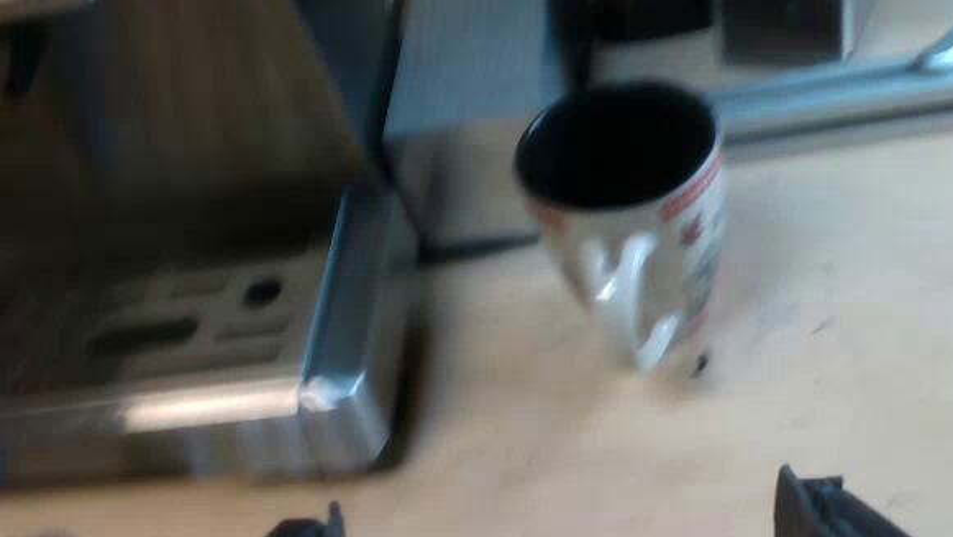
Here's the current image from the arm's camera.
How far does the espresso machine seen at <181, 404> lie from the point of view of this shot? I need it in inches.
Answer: ~16.7in
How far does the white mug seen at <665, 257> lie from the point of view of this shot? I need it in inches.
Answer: ~15.6in
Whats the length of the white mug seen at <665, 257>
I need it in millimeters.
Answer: ~113mm
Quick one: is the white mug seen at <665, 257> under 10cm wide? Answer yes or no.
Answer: Yes
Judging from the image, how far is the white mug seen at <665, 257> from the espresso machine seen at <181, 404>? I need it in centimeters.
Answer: ~21.1cm
